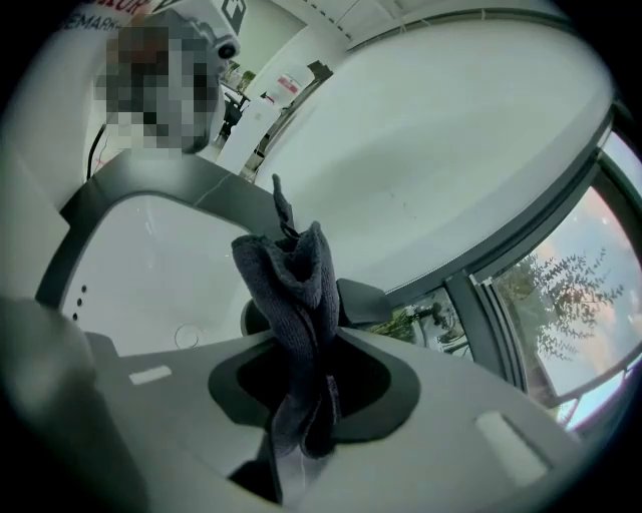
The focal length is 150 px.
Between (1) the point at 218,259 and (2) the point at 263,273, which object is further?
(1) the point at 218,259

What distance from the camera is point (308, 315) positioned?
3.18 inches

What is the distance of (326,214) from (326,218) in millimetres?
14

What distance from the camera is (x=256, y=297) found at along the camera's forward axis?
0.081m

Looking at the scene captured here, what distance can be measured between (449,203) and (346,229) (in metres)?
0.215

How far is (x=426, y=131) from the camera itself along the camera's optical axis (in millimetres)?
258

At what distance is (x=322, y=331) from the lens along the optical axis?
83 mm

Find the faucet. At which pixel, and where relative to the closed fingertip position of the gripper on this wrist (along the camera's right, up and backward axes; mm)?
(367, 301), offset (58, 3, -39)

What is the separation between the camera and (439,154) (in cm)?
22.8

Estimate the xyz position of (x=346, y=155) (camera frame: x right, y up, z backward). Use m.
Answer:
(0.096, 0.318, -0.445)

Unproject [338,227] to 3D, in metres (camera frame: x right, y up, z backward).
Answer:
(0.052, 0.060, -0.366)

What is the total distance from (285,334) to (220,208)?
0.325 metres

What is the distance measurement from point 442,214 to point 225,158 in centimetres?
178.0

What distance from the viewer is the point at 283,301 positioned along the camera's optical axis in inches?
3.09

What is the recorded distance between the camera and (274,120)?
3.522 feet

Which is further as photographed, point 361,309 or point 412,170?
point 412,170

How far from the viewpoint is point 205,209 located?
266mm

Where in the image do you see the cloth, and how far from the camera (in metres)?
(294, 291), 0.078 metres
